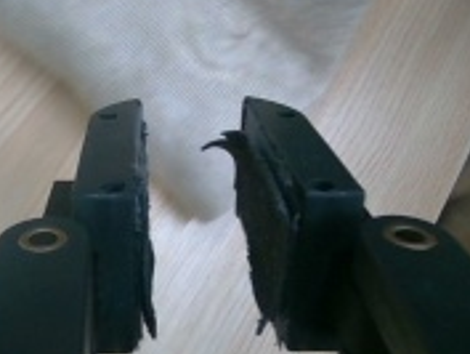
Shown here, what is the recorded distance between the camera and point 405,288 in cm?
6.6

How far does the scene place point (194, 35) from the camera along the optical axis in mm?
170

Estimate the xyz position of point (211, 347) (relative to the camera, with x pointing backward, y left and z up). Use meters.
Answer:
(-0.171, 0.008, -0.050)

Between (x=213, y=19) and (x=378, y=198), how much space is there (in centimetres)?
8.0

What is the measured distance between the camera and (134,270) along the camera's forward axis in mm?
76

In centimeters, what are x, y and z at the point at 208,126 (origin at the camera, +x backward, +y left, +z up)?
(-16.8, 0.8, 1.5)

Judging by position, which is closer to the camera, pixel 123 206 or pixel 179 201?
pixel 123 206

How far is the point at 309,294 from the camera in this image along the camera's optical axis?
0.263 feet

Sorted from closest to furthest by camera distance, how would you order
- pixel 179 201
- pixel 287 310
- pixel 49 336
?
1. pixel 49 336
2. pixel 287 310
3. pixel 179 201

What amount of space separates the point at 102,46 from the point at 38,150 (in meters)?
0.03

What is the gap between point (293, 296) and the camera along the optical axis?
0.262ft

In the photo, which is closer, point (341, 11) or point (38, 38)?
point (38, 38)

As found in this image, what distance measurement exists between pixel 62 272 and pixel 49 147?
0.322ft

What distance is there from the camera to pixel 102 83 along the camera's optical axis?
15.4cm

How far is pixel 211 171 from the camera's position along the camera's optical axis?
6.58 inches

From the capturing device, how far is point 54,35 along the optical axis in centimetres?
14.9

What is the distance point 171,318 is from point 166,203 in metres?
0.03

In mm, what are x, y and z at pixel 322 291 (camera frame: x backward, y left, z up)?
(-80, -11, -15)

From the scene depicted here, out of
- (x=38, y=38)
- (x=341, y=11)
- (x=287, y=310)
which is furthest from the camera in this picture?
(x=341, y=11)

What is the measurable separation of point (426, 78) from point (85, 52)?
120mm

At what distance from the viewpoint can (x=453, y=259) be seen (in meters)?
0.07

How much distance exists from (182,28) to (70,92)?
0.04m

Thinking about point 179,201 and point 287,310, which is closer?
point 287,310
